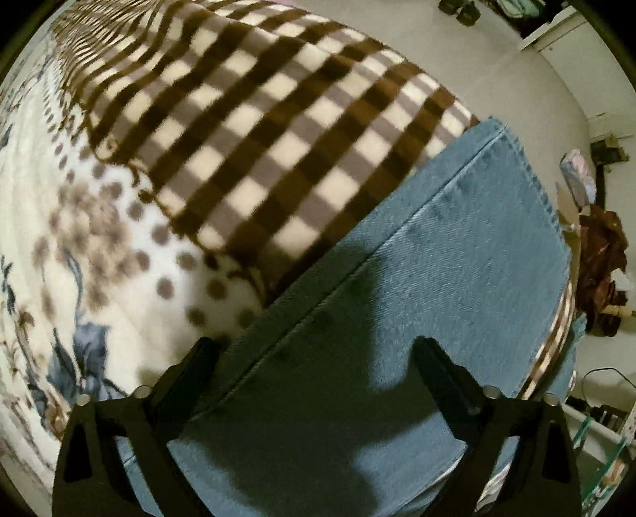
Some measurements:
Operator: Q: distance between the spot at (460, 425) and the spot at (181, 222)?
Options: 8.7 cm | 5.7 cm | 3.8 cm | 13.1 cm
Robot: 13.1 cm
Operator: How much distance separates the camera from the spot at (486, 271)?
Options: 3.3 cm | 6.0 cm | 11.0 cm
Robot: 11.0 cm
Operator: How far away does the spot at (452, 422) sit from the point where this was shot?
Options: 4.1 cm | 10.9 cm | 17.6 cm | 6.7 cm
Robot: 6.7 cm
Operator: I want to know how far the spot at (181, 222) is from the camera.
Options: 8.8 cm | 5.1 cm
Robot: 8.8 cm
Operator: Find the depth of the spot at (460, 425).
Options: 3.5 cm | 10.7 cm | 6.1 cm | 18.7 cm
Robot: 6.1 cm
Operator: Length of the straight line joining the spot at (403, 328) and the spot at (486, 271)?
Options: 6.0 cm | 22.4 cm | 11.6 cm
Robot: 6.0 cm
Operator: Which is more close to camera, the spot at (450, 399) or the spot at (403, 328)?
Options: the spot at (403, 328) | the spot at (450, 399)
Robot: the spot at (450, 399)
